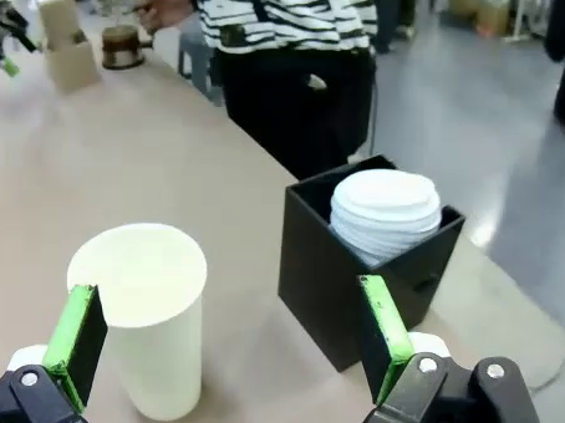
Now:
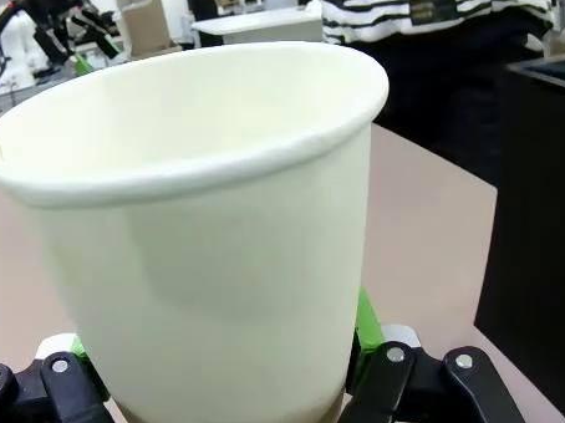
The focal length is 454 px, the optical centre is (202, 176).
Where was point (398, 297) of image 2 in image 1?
[237, 276]
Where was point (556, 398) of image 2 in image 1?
[316, 342]
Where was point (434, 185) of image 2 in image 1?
[273, 192]
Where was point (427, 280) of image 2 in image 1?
[255, 265]
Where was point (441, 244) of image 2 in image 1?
[268, 240]
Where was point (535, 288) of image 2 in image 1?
[300, 287]
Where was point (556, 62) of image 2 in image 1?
[327, 173]
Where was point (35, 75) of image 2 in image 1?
out of view
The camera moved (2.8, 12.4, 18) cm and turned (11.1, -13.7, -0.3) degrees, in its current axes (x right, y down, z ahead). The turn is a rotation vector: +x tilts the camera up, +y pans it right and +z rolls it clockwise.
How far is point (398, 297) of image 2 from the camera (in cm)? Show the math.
Match in image 1: (237, 276)
Lens distortion: too large to triangulate
Depth by eye: about 24.8 cm
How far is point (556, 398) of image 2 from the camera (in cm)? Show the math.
Match in image 1: (316, 342)
Lens distortion: too large to triangulate
Depth by eye: about 14.5 cm
